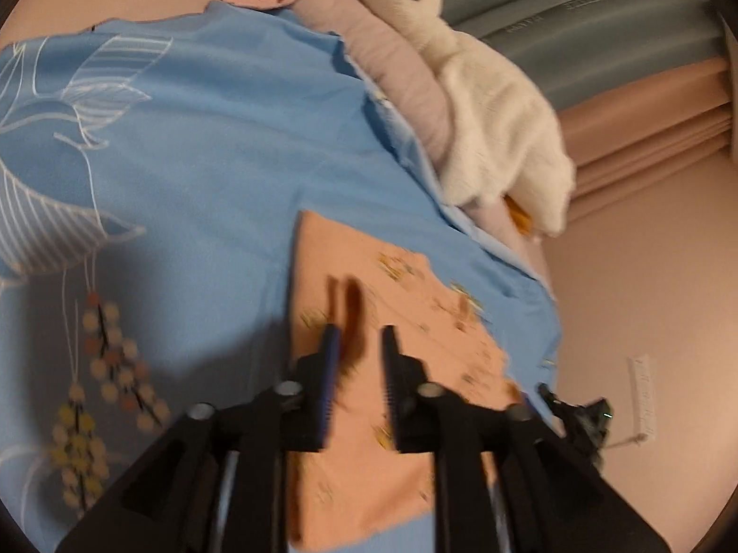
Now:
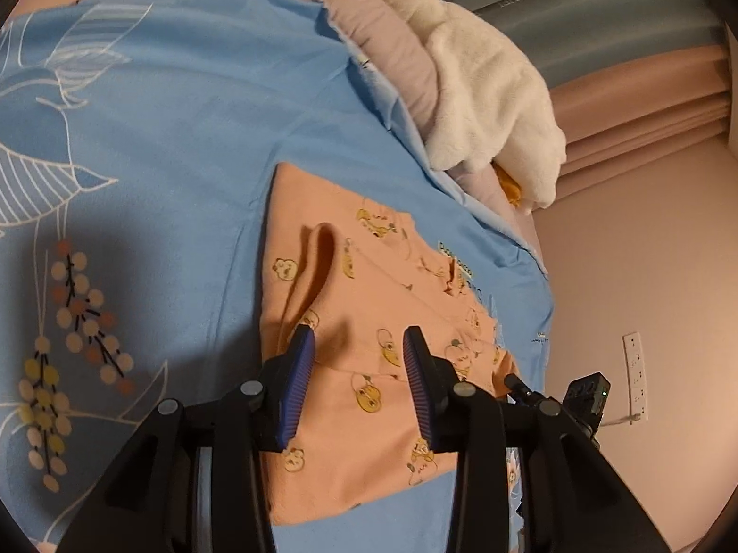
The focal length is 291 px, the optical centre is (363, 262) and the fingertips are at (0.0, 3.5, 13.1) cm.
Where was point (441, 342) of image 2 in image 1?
[452, 377]
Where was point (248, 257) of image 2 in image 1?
[277, 308]
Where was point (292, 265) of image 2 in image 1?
[319, 314]
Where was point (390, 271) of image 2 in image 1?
[406, 314]
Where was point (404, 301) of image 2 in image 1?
[420, 342]
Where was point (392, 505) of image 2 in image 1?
[407, 533]
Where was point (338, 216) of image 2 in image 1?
[360, 264]
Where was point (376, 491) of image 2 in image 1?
[393, 520]
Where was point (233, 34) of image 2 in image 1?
[255, 74]
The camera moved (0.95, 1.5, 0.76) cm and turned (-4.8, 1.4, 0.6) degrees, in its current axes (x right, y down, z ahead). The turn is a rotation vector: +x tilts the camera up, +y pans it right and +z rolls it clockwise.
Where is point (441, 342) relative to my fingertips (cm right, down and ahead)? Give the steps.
In image 1: (452, 377)
Lens distortion: small
With the camera's turn undone = (452, 377) rotated by (4.8, -1.4, -0.6) degrees = (443, 348)
Parallax in y = 348 - 342 = 6 px, too small to triangulate
Estimated depth ~ 22.2 cm
Right of the camera ~ 6.3 cm
Down from the camera ~ 6.4 cm
Offset = (right, down, depth) - fingertips = (6.3, 6.4, 22.2) - (0.0, 3.5, 13.1) = (6.3, 2.9, 9.1) cm
Would the fingertips close on that exact spot? no
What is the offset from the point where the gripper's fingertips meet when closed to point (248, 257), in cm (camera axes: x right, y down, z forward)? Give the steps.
In image 1: (277, 308)
Lens distortion: too large to triangulate
Estimated depth ~ 14.3 cm
Right of the camera ~ -6.0 cm
Down from the camera ~ -0.3 cm
Offset = (right, down, depth) - fingertips = (-6.0, -0.3, 14.3) - (0.0, 3.5, 13.1) = (-6.0, -3.8, 1.2) cm
Would the fingertips close on that exact spot? no
